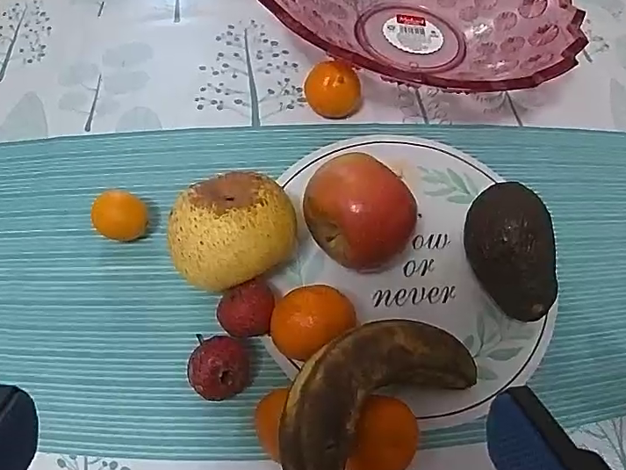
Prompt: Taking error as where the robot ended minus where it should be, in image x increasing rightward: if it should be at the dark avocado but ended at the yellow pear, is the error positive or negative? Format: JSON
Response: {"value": "negative"}

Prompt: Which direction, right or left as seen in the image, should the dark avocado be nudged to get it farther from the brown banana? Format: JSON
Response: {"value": "right"}

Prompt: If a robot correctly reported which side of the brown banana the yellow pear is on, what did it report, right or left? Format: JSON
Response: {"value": "left"}

